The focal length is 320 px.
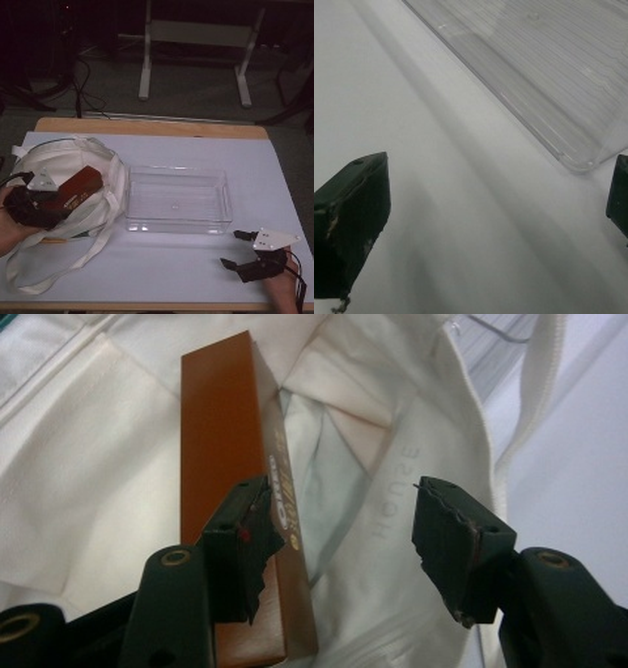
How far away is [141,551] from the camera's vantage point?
0.221 metres

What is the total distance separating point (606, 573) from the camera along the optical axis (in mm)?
196

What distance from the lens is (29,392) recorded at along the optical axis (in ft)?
0.607

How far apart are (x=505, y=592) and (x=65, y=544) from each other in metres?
0.241

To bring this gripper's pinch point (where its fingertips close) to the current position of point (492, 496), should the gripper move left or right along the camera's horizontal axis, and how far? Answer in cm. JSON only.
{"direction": "right", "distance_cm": 5.4}

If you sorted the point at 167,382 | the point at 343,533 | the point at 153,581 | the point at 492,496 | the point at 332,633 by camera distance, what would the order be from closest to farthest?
the point at 153,581, the point at 492,496, the point at 332,633, the point at 343,533, the point at 167,382

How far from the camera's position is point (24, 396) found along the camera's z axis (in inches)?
7.24

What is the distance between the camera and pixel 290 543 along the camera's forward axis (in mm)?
172

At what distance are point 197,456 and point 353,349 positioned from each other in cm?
12.8

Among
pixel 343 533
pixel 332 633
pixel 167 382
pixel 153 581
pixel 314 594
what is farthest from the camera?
pixel 167 382

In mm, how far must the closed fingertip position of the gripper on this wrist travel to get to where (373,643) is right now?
69

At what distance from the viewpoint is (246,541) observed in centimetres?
7.9

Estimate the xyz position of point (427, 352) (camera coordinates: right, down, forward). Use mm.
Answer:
(53, -66, 150)

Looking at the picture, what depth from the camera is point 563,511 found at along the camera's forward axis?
0.210m

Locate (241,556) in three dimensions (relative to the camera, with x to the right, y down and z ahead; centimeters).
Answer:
(-1.7, 1.5, 7.5)

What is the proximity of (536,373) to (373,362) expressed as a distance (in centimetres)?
10.4

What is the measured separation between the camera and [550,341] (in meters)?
0.124

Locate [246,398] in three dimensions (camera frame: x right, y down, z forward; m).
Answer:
(-0.037, -0.051, 0.177)

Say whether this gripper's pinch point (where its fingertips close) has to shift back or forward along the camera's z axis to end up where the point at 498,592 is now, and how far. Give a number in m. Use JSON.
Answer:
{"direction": "back", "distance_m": 0.039}

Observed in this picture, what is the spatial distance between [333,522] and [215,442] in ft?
0.303

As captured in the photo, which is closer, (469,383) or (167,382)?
(469,383)

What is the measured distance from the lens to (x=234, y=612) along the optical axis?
78 mm

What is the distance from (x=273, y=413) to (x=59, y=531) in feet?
0.500

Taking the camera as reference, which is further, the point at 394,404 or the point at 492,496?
the point at 394,404

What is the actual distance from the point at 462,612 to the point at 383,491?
0.103 meters

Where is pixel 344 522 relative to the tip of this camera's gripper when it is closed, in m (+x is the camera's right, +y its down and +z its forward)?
(0.010, 0.013, 0.100)

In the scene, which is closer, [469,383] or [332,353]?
[469,383]
